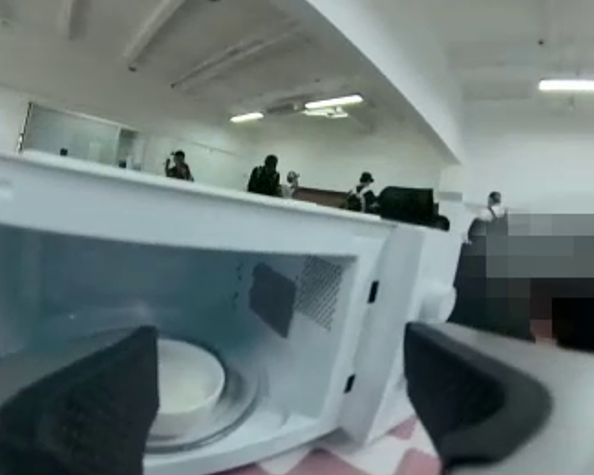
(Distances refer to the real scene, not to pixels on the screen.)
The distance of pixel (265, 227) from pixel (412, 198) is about 144 cm.
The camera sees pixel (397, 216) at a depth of 152 cm.
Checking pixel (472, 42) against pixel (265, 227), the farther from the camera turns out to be pixel (472, 42).
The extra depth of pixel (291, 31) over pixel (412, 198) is 163 cm.
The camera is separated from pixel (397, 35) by 199 cm.
